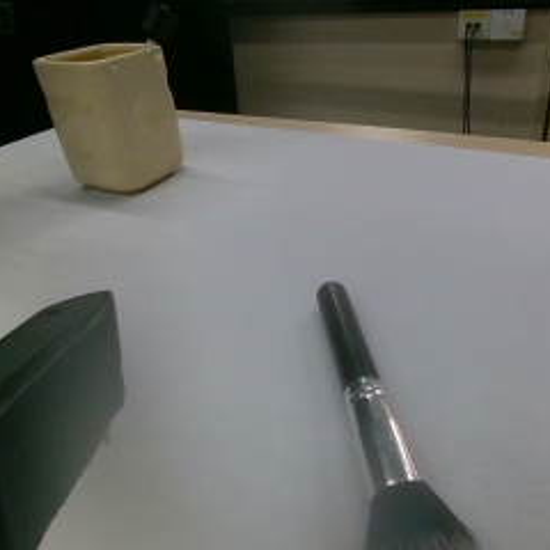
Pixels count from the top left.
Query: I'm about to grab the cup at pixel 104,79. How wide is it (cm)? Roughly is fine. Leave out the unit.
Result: 10
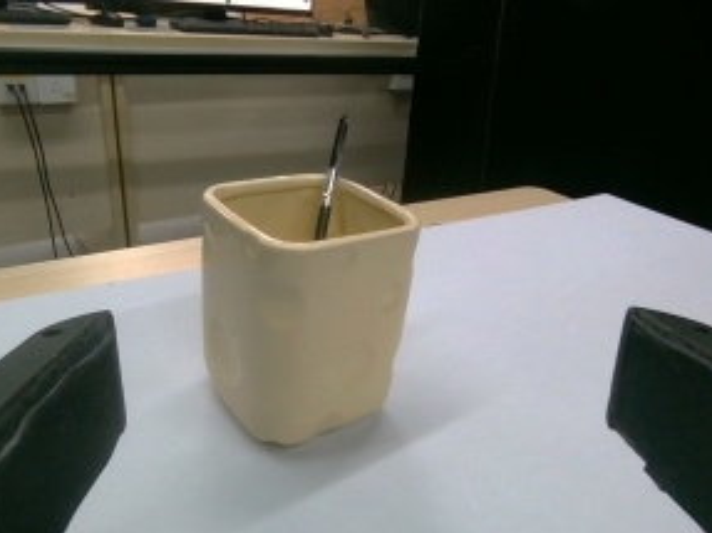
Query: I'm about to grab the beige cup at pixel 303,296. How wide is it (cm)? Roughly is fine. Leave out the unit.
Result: 10
